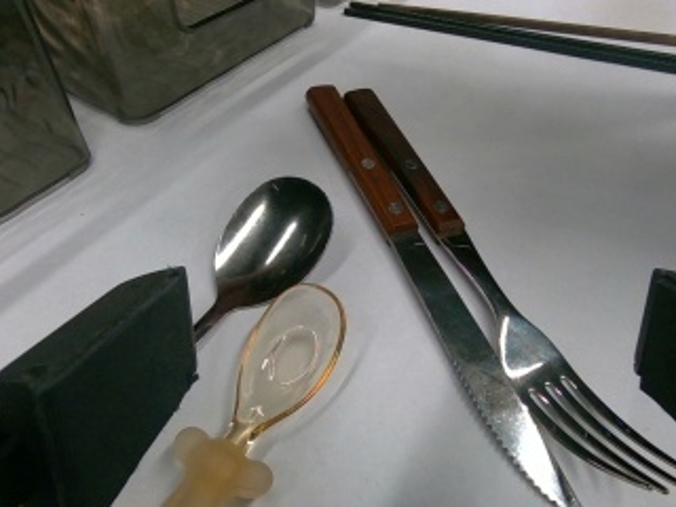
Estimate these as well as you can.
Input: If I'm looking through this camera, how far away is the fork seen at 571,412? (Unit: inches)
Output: Somewhere near 6 in.
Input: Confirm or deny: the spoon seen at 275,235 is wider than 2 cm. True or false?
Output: True.
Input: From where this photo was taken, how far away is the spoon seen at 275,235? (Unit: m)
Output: It's about 0.16 m away.
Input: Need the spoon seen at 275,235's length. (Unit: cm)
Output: Roughly 5 cm.
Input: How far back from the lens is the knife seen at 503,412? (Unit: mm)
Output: Approximately 139 mm.
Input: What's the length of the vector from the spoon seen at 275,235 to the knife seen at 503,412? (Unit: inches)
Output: About 4 in, straight-line.
